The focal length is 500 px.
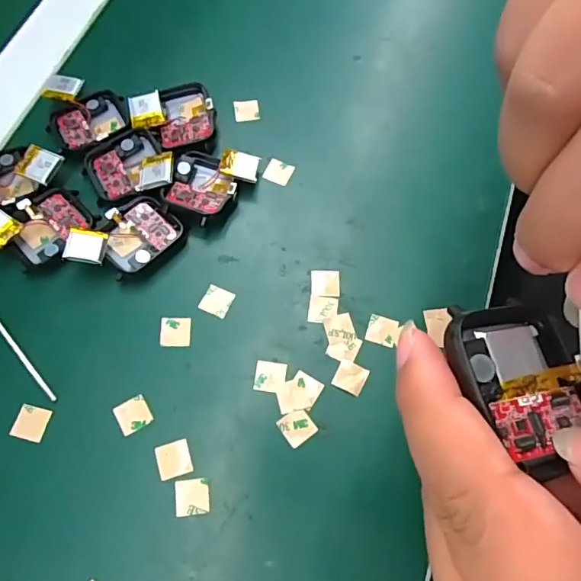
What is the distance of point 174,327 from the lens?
0.860 feet

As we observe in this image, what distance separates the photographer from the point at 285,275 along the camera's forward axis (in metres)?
0.276

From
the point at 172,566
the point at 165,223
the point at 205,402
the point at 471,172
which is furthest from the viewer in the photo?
the point at 471,172

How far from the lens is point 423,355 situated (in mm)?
126

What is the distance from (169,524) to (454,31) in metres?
0.358

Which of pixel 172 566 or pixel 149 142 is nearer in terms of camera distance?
pixel 172 566

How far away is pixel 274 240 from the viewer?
28.4 cm

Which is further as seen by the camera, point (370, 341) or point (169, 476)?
point (370, 341)

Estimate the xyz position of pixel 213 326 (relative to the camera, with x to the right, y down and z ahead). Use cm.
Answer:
(-4.0, 1.9, 26.3)

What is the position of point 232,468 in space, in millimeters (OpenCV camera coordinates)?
(-28, 85, 238)

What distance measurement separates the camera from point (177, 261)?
0.276 metres

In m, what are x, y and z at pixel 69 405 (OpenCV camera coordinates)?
(-0.108, 0.056, 0.245)

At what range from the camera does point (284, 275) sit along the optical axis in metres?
0.276

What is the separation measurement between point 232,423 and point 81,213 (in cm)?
14.4

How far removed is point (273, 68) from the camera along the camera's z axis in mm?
339

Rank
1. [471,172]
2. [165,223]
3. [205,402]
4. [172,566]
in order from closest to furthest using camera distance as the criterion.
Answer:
[172,566]
[205,402]
[165,223]
[471,172]

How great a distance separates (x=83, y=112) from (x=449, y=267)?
237 mm

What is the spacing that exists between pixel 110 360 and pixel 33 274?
6.5cm

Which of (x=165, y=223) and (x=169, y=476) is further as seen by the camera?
(x=165, y=223)

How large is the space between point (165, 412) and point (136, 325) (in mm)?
48

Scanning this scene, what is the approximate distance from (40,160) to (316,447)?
0.216 metres

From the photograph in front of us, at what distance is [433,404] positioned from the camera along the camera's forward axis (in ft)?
0.381

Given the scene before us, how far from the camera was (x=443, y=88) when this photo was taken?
0.331 m
